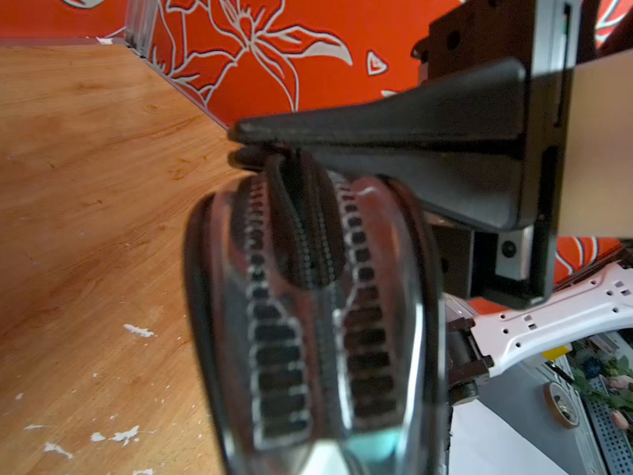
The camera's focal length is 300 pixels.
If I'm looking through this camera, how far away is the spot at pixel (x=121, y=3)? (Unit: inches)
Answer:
Close to 24.5 inches.
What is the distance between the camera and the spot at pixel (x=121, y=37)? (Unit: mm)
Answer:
The spot at pixel (x=121, y=37) sits about 661 millimeters away.
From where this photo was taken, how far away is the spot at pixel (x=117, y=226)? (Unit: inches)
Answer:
Somewhere near 15.4 inches.
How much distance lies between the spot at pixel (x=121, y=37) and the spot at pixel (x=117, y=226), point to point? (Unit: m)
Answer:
roughly 0.485 meters
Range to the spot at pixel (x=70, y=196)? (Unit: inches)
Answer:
It's 15.2 inches away.
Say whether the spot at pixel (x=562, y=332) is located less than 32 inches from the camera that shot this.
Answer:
Yes
